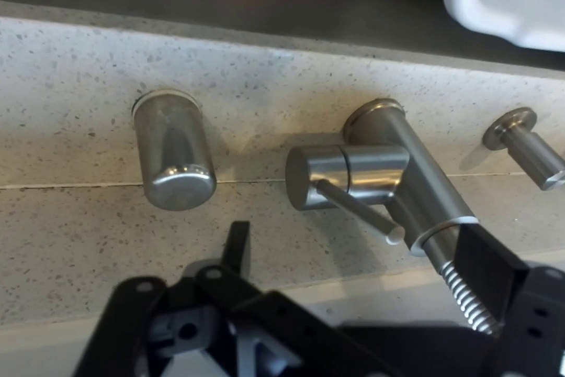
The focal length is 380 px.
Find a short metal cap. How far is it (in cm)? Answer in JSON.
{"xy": [173, 157], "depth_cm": 22.0}
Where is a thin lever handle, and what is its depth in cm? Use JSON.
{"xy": [359, 208], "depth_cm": 20.7}
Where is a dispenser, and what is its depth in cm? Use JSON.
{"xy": [532, 150], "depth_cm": 35.6}
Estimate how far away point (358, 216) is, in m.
0.20
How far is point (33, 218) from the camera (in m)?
0.26
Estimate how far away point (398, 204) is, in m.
0.27
